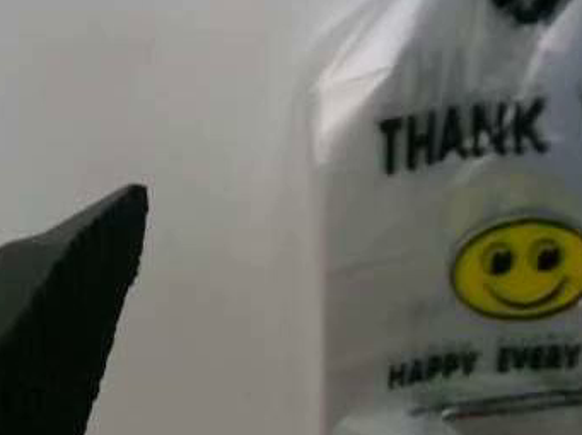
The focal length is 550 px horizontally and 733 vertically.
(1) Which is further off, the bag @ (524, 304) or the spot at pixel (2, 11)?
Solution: bag @ (524, 304)
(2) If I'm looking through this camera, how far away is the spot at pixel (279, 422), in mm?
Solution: 443
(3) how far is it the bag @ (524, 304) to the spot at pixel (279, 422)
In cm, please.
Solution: 20.4
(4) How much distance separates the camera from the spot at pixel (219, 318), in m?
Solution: 0.419
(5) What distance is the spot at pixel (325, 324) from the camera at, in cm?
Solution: 39.0
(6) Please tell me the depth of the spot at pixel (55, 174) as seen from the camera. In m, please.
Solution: 0.382
